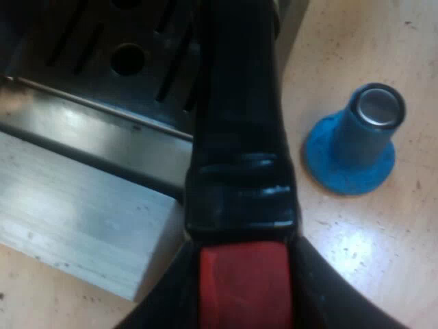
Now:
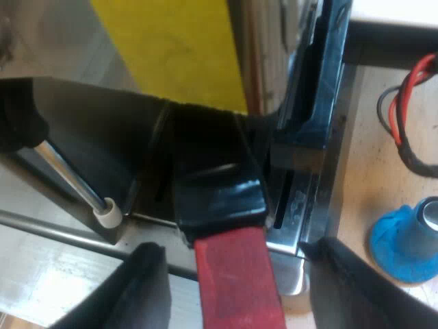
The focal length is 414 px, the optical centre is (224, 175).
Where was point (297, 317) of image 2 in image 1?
hidden
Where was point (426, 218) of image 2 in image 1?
[361, 111]
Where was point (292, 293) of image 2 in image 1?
hidden
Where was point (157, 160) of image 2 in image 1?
[57, 18]
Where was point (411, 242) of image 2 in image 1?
[345, 143]
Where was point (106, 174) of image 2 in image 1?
out of view
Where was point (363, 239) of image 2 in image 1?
[301, 144]
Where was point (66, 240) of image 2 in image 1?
out of view
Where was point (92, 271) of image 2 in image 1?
out of view
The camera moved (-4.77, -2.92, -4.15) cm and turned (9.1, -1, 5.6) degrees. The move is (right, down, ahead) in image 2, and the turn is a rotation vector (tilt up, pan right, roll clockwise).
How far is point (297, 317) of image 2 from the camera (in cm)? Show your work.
In image 1: hidden, so can't triangulate
Depth by eye ≈ 28.0 cm
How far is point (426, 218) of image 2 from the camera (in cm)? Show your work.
In image 1: (361, 111)
Lens distortion: small
With the camera's turn undone = (361, 111) rotated by (-9.1, 1, -5.6) degrees = (363, 164)
Parallax in x = 363 - 426 = -63 px
Pixels from centre = 363 - 224 = 139 px
Depth = (focal length · move right - pixels from centre · move ahead) / parallax = (414 · (-4.77) - 139 · (-4.15)) / (-63) = (-1974.78 - (-576.85)) / (-63) = -1397.93 / (-63) = 22.2 cm
